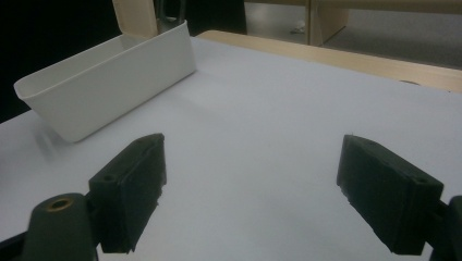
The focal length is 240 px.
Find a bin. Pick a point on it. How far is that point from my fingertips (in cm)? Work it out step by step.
Where the fingertips would meet: at (249, 144), depth ≈ 11.2 cm
Bin: at (109, 82), depth ≈ 36.0 cm
Ahead = object depth − fingertip depth = 36.0 − 11.2 = 24.8 cm
Right of the fingertips ≈ -19.4 cm
Down from the fingertips ≈ -8.1 cm
Distance = √(ahead² + right² + down²) = √(24.8² + (-19.4)² + (-8.1)²) = 32.5 cm
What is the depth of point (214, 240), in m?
0.218
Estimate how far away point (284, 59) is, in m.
0.445
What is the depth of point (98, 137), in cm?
37.0
